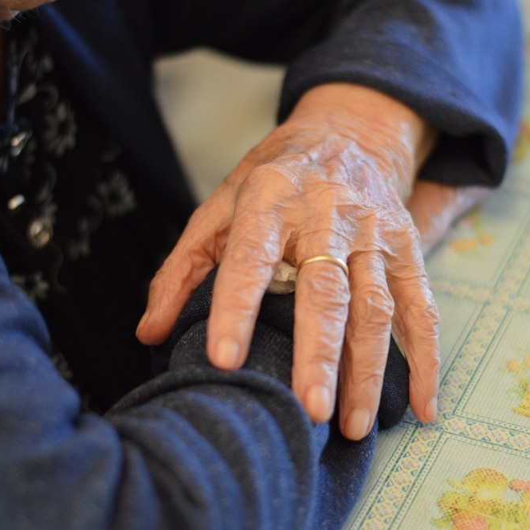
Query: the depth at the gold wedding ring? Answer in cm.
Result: About 54.9 cm.
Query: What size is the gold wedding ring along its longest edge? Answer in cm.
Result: About 2.0 cm.
